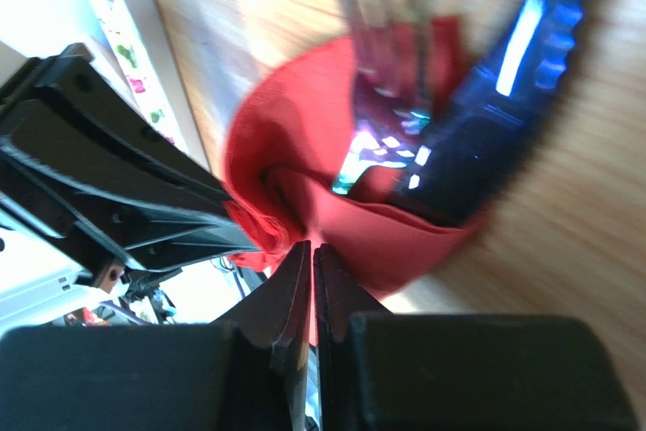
**Could you tell me how far to the left or right the blue serrated knife near <500, 92> is from the fingers?
A: left by 0.029 m
B: right by 0.029 m**
B: right by 0.029 m

**From where this photo was taken, how far away is the blue serrated knife near <500, 92>?
A: 0.033 m
B: 0.061 m**
B: 0.061 m

